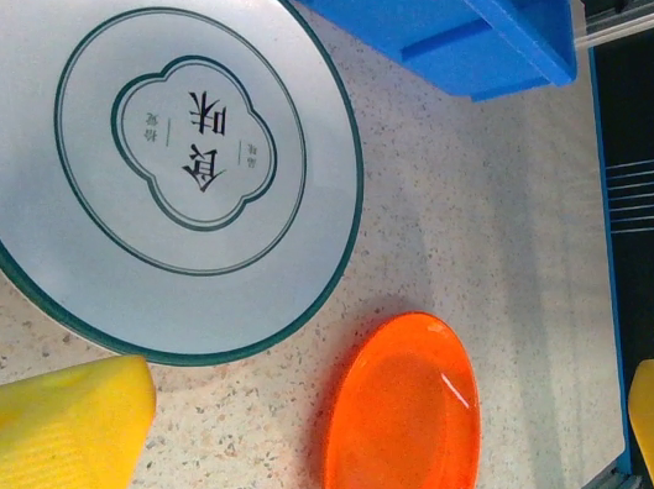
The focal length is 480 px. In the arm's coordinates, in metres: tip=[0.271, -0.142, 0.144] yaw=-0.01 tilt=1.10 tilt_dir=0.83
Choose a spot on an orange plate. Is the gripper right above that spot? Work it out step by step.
Orange plate: at (402, 419)
Spot straight below the gripper: (103, 358)
Offset right in the picture ≈ 0.179 m
Offset up in the picture ≈ -0.041 m
Picture right, in the arm's axes = (cos(yaw), sin(yaw)) = (cos(-0.01), sin(-0.01)) = (1.000, -0.010)
Picture up, in the arm's axes = (-sin(yaw), cos(yaw)) = (0.010, 1.000)
Move = offset right × picture right + offset up × picture up = 0.179 × (1.000, -0.010) + (-0.041) × (0.010, 1.000) = (0.179, -0.043) m
New position = tip + move = (0.271, -0.142) + (0.179, -0.043) = (0.450, -0.185) m
Distance to move = √(0.179² + (-0.043)²) = 0.184 m
Lined up (within 0.02 m)? 0.184 ≥ 0.02, so no
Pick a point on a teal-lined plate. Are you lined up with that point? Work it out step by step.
Teal-lined plate: at (173, 135)
Spot straight below the gripper: (103, 358)
Offset right in the picture ≈ 0.014 m
Offset up in the picture ≈ 0.090 m
Picture right, in the arm's axes = (cos(yaw), sin(yaw)) = (cos(-0.01), sin(-0.01)) = (1.000, -0.010)
Picture up, in the arm's axes = (-sin(yaw), cos(yaw)) = (0.010, 1.000)
Move = offset right × picture right + offset up × picture up = 0.014 × (1.000, -0.010) + 0.090 × (0.010, 1.000) = (0.015, 0.090) m
New position = tip + move = (0.271, -0.142) + (0.015, 0.090) = (0.286, -0.052) m
Distance to move = √(0.015² + 0.090²) = 0.091 m
Lined up (within 0.02 m)? 0.091 ≥ 0.02, so no
